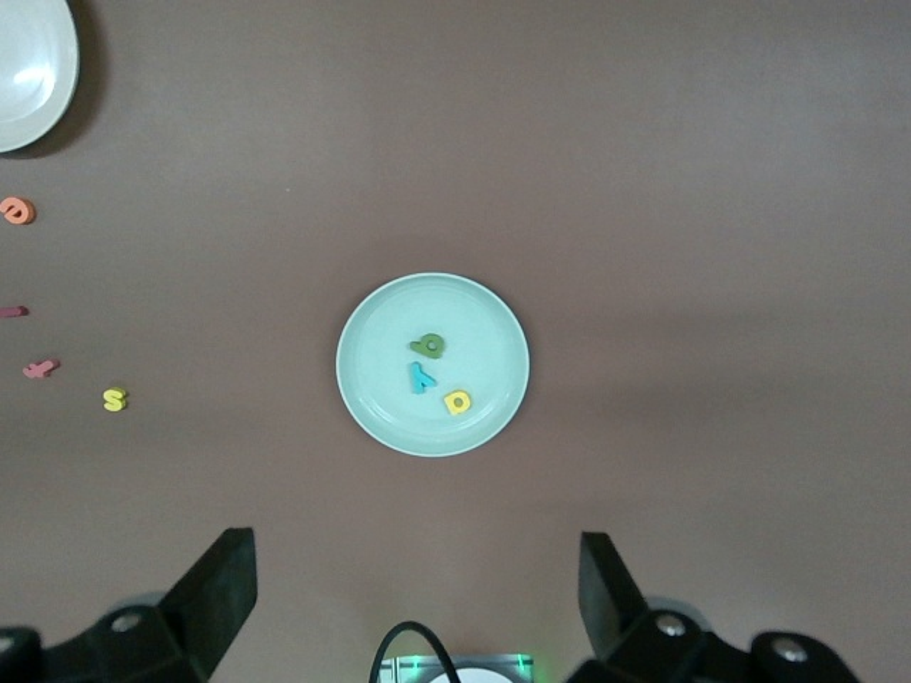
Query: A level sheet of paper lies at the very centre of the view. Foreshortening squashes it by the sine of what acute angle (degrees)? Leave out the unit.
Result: 76
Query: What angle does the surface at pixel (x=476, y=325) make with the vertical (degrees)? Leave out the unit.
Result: 85
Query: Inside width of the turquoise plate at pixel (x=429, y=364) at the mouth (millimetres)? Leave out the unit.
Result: 188
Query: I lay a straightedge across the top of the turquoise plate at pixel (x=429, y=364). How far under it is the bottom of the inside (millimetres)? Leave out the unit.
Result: 17
